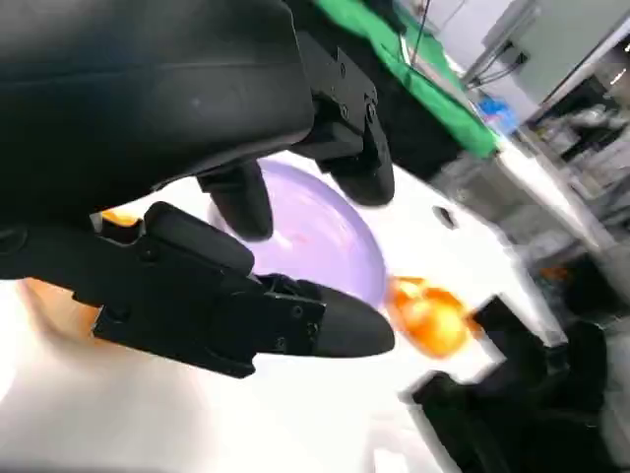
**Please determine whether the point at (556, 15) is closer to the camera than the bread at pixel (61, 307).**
no

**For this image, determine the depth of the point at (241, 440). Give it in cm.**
approx. 23.3 cm

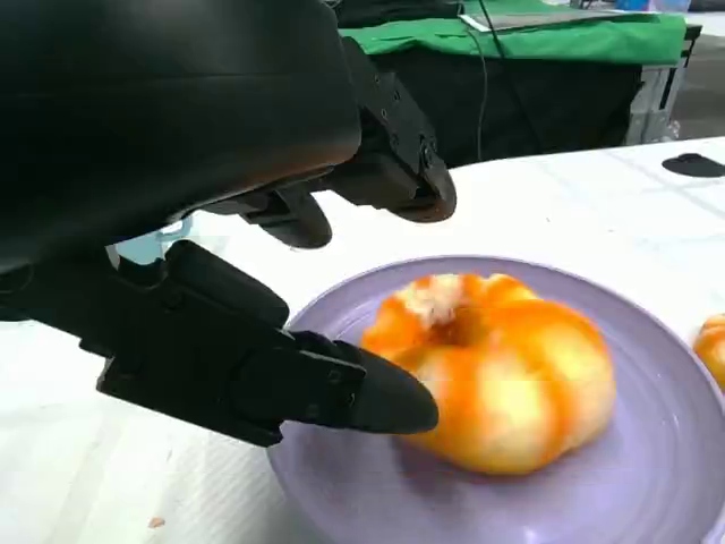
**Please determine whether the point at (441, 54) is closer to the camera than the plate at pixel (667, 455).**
no

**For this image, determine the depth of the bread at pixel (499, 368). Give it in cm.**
approx. 15.4 cm

